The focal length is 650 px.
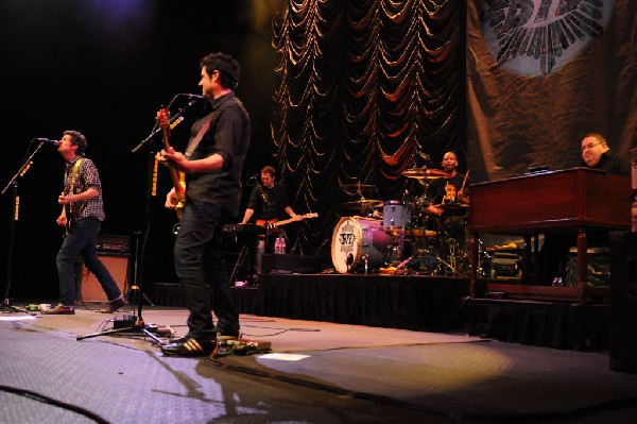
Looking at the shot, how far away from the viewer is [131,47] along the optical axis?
37.1ft

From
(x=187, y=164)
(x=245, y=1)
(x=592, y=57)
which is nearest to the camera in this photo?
(x=187, y=164)

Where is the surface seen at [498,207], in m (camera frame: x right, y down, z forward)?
(1.64, -0.04, 5.92)

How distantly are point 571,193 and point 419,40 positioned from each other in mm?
5225

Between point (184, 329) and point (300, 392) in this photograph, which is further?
point (184, 329)

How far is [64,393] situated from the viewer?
280 centimetres

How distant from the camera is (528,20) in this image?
851 centimetres

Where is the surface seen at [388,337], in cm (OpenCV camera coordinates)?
(62, 112, 582)

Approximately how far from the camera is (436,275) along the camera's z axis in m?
7.39

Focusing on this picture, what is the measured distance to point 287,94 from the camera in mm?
12180

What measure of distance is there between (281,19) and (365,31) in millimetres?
2280

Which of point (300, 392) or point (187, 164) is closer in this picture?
point (300, 392)

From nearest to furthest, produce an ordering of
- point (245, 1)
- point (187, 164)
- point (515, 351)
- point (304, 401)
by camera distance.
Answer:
point (304, 401), point (187, 164), point (515, 351), point (245, 1)

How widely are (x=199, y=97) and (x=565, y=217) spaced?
121 inches

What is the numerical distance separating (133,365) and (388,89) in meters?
7.55

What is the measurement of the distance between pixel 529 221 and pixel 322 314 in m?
3.13

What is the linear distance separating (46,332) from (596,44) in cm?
673

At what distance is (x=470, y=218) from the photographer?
6.20 meters

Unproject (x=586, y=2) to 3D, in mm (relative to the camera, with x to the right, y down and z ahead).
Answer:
(3236, -2525, 7844)

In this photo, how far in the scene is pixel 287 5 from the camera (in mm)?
12258

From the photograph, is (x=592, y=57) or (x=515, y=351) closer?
(x=515, y=351)

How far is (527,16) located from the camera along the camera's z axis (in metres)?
8.53

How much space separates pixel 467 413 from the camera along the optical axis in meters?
2.54
